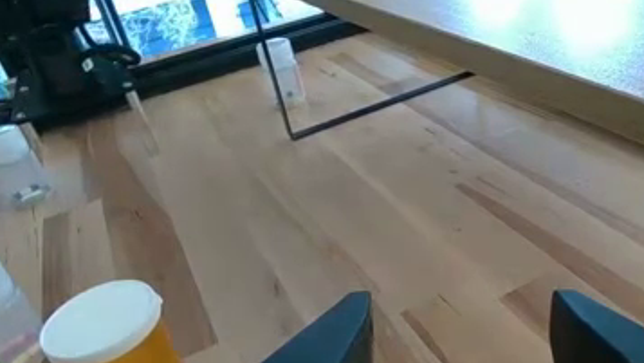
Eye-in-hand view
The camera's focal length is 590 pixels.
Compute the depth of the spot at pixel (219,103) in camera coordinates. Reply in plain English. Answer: The camera is 64.7 centimeters from the spot at pixel (219,103).
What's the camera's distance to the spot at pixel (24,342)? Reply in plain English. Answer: Around 33.3 centimeters.
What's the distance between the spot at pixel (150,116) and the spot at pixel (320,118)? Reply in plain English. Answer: Somewhere around 20.4 centimeters.
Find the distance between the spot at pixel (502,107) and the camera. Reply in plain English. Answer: Somewhere near 49.1 centimeters.
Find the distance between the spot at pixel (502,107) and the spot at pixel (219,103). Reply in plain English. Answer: Somewhere around 30.4 centimeters.
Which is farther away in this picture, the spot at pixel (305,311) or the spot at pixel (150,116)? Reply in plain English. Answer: Looks like the spot at pixel (150,116).
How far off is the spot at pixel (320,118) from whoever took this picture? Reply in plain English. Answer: I'd estimate 55.7 centimeters.
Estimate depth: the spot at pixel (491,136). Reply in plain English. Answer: That's 44.9 centimeters.
